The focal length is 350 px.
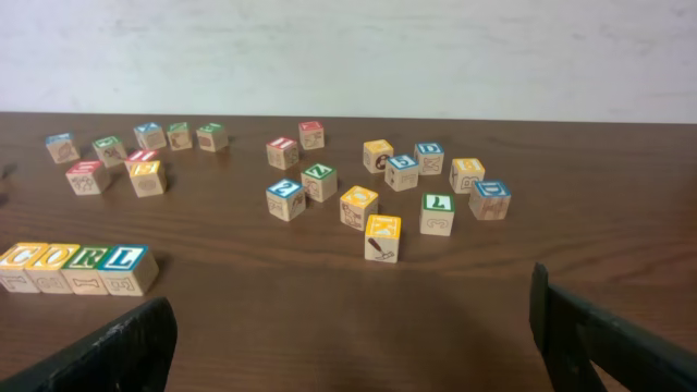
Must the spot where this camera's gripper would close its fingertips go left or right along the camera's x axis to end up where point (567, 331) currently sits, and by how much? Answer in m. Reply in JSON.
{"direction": "right", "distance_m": 0.051}

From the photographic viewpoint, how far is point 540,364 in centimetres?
24.1

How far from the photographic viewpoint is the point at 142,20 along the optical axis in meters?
0.546

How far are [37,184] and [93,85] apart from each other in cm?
25.1

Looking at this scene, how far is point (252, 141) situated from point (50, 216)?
0.261 m

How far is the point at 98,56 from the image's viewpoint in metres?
0.584

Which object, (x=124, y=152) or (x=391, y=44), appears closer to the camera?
(x=124, y=152)

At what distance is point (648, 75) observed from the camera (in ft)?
1.761

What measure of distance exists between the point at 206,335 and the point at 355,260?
0.451 feet

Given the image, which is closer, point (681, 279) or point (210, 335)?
point (210, 335)

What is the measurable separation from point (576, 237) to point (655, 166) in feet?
0.746

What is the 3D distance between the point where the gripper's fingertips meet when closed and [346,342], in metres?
0.179

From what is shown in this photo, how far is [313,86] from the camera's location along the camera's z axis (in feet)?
1.917

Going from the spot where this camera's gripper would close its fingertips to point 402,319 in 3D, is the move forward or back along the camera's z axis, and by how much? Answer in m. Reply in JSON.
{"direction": "forward", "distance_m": 0.178}

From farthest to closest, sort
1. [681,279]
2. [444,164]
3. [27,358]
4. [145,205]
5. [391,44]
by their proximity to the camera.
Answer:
1. [391,44]
2. [444,164]
3. [145,205]
4. [681,279]
5. [27,358]

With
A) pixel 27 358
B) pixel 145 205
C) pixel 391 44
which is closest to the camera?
pixel 27 358

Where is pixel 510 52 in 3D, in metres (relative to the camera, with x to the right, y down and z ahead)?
(0.251, -0.215, 0.532)

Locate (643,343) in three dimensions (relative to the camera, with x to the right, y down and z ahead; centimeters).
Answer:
(5.2, 2.6, 6.2)

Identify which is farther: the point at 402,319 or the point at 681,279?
the point at 681,279

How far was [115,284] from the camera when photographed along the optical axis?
0.288 meters

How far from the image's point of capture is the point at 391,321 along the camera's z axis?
271 mm

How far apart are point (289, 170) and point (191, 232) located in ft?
0.487

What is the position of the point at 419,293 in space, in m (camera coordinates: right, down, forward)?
(0.062, 0.082, 0.294)

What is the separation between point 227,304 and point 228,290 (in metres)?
0.015

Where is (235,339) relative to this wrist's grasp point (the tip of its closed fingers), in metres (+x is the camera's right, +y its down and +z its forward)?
(-0.081, 0.073, 0.166)

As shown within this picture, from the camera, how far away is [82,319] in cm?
27.7

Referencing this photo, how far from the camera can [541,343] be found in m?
0.091
